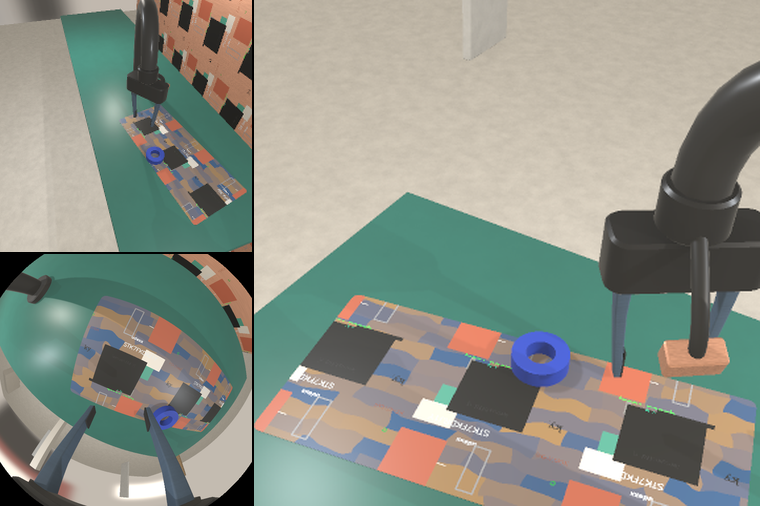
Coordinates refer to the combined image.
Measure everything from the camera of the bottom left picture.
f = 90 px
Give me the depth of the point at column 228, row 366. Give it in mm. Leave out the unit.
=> 152
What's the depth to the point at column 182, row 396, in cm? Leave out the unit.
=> 18.5
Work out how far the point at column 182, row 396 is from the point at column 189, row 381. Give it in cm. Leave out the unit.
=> 3.9
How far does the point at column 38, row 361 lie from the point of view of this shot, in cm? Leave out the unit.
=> 16.1
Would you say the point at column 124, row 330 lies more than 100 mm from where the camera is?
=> Yes
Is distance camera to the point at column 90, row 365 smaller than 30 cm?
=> Yes
